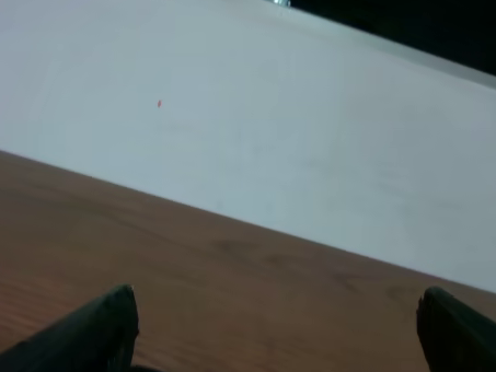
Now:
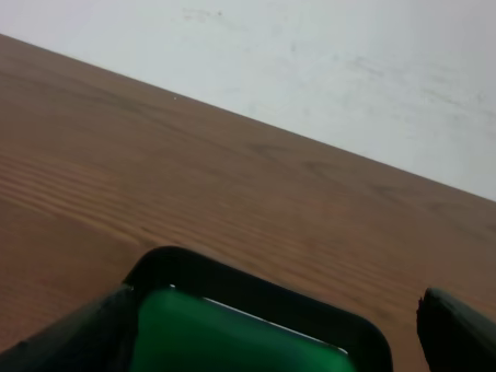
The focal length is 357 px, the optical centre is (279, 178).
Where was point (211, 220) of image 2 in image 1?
[175, 327]
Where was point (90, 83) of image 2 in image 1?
[65, 190]
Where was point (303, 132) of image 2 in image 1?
[267, 225]
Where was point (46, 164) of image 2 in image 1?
[17, 280]
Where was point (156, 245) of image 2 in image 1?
hidden
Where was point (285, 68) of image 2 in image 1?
[247, 169]
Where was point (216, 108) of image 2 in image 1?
[185, 206]
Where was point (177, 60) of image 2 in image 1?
[149, 165]
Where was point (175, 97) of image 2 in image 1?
[146, 198]
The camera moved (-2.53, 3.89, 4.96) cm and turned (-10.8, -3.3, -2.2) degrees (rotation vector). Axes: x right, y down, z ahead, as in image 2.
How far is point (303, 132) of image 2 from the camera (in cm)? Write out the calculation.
In image 1: (267, 225)
Lens distortion: small
Corrected for the turn = (267, 225) rotated by (10.8, 3.3, 2.2) degrees = (287, 157)
Parallax in y = 157 - 132 = 25 px
Pixels from centre = 157 - 178 = -21 px
Depth = (focal length * move down - pixels from centre * move ahead) / parallax = (357 * 3.89 - (-21) * 4.96) / 25 = (1388.73 - (-104.16)) / 25 = 1492.89 / 25 = 59.7 cm
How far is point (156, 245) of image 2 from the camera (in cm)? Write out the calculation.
In image 1: hidden, so can't triangulate
Depth by eye ≈ 31.0 cm
